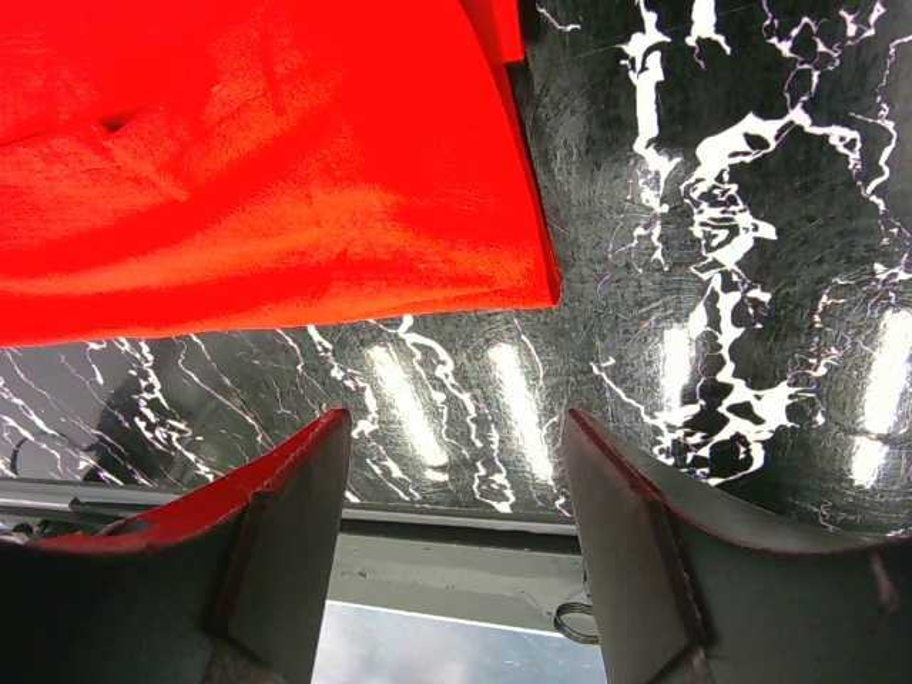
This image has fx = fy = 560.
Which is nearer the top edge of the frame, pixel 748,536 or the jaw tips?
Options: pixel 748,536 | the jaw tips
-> the jaw tips
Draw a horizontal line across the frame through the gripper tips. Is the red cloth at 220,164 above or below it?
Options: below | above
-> above
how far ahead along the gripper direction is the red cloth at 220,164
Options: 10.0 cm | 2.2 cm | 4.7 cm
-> 10.0 cm
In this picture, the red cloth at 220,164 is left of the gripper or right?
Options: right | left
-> left
